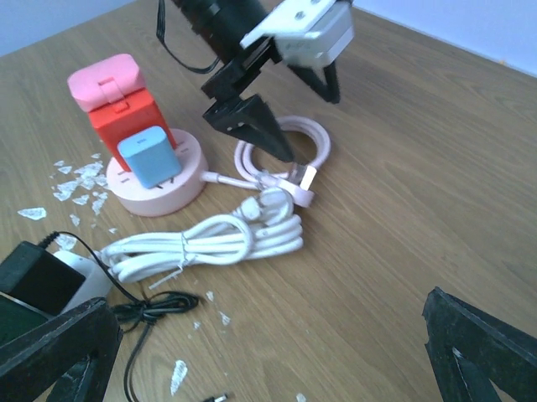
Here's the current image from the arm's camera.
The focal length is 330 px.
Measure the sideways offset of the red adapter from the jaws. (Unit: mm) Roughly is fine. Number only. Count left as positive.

134

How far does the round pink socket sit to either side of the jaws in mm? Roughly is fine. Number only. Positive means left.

93

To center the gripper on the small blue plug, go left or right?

left

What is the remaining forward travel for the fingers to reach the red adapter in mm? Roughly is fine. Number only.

230

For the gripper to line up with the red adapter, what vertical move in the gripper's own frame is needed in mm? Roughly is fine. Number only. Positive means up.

16

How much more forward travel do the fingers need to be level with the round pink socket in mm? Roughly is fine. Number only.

216

